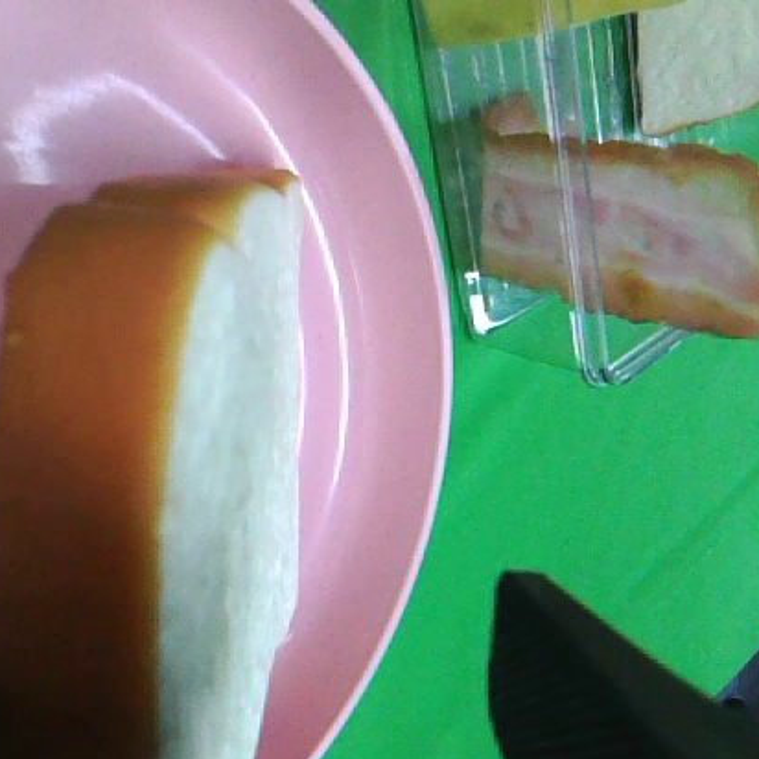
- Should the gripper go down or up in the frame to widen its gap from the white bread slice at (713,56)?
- down
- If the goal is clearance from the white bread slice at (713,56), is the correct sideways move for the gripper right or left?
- left
